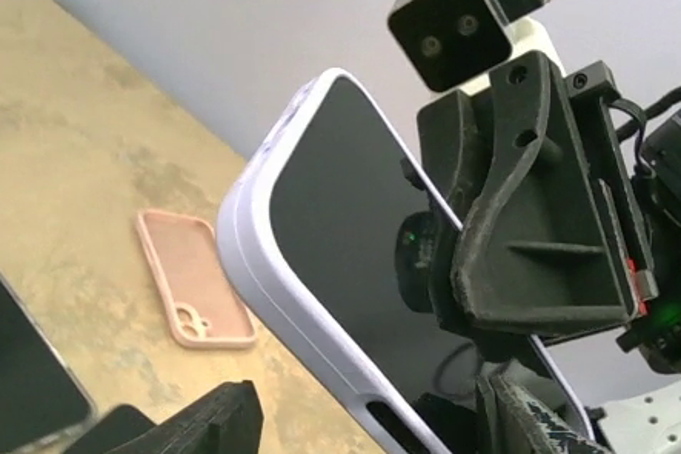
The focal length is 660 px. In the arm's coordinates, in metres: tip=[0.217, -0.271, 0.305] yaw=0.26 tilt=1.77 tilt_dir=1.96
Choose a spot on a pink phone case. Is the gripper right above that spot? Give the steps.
Pink phone case: pixel (209, 320)
Spot straight below the gripper: (368, 393)
Gap right in the picture ≈ 0.001 m
Gap up in the picture ≈ 0.335 m
Picture right, in the arm's axes = (cos(yaw), sin(yaw)) = (cos(0.26), sin(0.26)) = (0.966, 0.257)
Picture up, in the arm's axes = (-sin(yaw), cos(yaw)) = (-0.257, 0.966)
Move = gap right · picture right + gap up · picture up = 0.001 · (0.966, 0.257) + 0.335 · (-0.257, 0.966) = (-0.085, 0.324) m
New position = tip + move = (0.217, -0.271) + (-0.085, 0.324) = (0.132, 0.053) m
Length of the move = √((-0.085)² + 0.324²) = 0.335 m
Lined up (within 0.02 m)? 0.335 ≥ 0.02, so no
